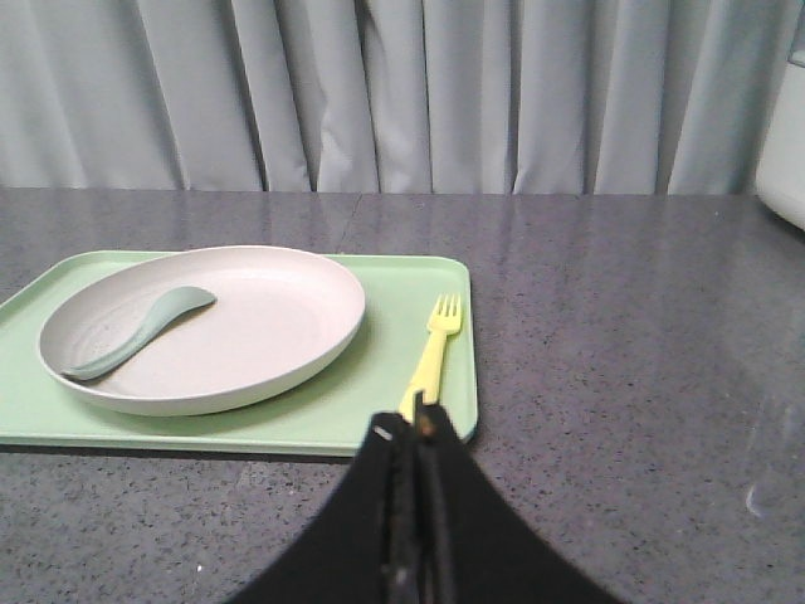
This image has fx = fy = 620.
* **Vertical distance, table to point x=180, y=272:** 22 mm
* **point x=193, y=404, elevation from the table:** 27 mm
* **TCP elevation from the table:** 163 mm
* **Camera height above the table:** 243 mm
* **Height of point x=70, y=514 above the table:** 0 mm
